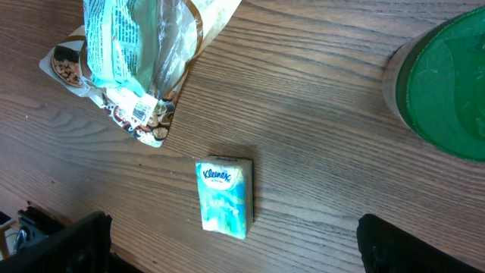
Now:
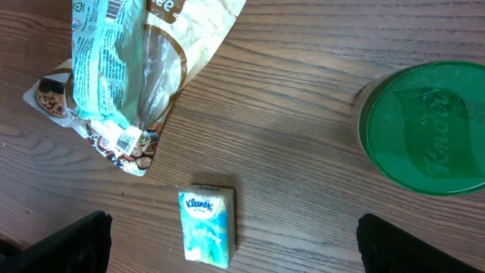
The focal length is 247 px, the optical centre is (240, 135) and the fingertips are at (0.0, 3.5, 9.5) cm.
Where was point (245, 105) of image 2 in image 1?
[265, 71]
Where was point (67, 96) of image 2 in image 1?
[82, 65]
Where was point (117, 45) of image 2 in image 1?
[130, 6]
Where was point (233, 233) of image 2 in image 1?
[250, 204]
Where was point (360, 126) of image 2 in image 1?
[397, 87]
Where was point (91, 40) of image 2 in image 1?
[102, 1]
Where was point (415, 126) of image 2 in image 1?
[468, 81]
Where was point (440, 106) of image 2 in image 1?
out of view
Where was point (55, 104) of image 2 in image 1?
[71, 73]
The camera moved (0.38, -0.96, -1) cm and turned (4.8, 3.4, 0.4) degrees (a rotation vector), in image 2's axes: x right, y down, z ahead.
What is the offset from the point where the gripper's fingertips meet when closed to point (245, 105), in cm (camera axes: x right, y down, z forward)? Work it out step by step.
Match in image 1: (265, 71)
Lens distortion: small
Corrected for the turn = (265, 71) rotated by (-4.8, -3.4, -0.4) degrees = (250, 93)
Parallax in y = 93 - 105 = -12 px
Pixels from centre = 93 - 135 = -42 px
Depth = (focal length * move down - pixels from centre * move ahead) / parallax = (247 * (-0.96) - (-42) * (-1)) / (-12) = (-237.12 - 42) / (-12) = -279.12 / (-12) = 23.3 cm
Right of the camera = (x - centre x) * depth / focal length = (245 - 240) * 23.3 / 247 = 0.5 cm
Down from the camera = (y - centre y) * depth / focal length = (105 - 135) * 23.3 / 247 = -2.8 cm
Offset = (right, down, depth) - fingertips = (0.5, -2.8, 23.3) - (0.0, 3.5, 9.5) = (0.5, -6.3, 13.8) cm
If I closed now, would that point be between the fingertips? no
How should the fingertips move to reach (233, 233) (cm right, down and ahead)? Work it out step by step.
Match in image 1: (250, 204)
Lens distortion: small
Corrected for the turn = (250, 204) rotated by (-4.8, -3.4, -0.4) degrees = (236, 227)
Parallax in y = 227 - 233 = -6 px, too small to triangulate
Depth ≈ 25.0 cm
Right of the camera = (x - centre x) * depth / focal length = (233 - 240) * 25.0 / 247 = -0.7 cm
Down from the camera = (y - centre y) * depth / focal length = (233 - 135) * 25.0 / 247 = 9.9 cm
Offset = (right, down, depth) - fingertips = (-0.7, 9.9, 25.0) - (0.0, 3.5, 9.5) = (-0.7, 6.4, 15.5) cm
If I closed now, would that point be between the fingertips? no
